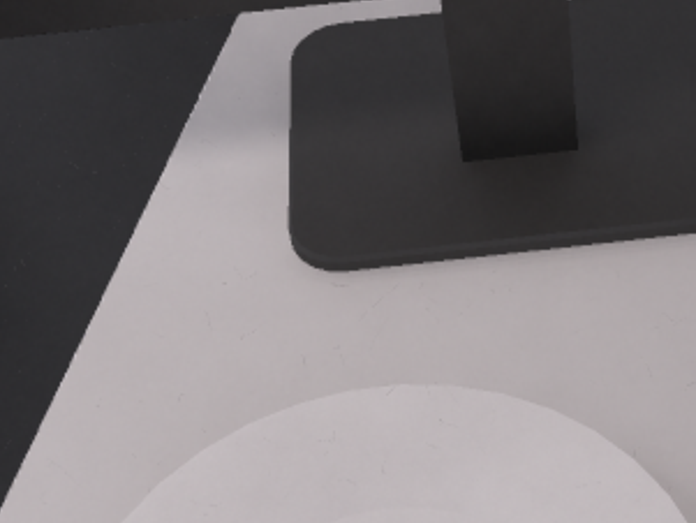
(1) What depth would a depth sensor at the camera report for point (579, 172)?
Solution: 806 millimeters
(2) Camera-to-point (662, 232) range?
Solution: 780 millimeters
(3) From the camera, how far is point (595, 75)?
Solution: 851 millimeters
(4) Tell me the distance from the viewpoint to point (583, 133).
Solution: 824 millimeters
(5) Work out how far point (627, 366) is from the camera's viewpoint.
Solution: 737 millimeters
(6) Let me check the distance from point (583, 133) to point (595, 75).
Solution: 42 millimeters
